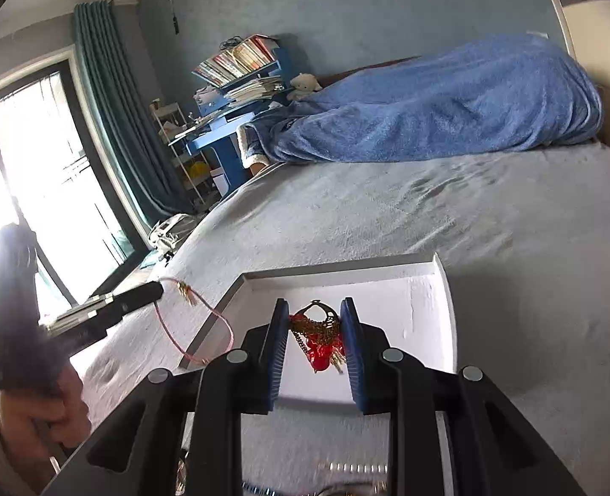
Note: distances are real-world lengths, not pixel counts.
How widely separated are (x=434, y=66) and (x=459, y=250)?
2.812 ft

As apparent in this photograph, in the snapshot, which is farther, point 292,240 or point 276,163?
point 276,163

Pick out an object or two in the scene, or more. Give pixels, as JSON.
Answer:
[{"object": "red-beaded gold necklace", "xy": [320, 340]}, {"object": "pink cord bracelet", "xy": [196, 330]}]

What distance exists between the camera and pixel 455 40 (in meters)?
0.948

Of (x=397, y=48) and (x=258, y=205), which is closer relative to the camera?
(x=258, y=205)

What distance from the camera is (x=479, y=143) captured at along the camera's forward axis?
600mm

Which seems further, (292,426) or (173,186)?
(173,186)

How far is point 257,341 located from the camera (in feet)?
0.286

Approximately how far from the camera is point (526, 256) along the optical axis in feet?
0.848

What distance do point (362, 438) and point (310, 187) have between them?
66.6 centimetres

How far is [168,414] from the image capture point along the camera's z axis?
53 millimetres

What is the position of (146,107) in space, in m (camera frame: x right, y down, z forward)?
(-1.327, -1.152, 1.650)

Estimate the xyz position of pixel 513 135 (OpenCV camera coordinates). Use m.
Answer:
(0.590, -0.318, 0.514)

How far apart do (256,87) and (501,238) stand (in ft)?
3.958

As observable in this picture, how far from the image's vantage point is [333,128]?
0.873 m

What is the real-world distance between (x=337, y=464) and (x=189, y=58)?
2427 mm

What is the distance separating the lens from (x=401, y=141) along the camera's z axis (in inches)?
29.22

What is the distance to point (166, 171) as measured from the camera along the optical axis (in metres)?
1.875
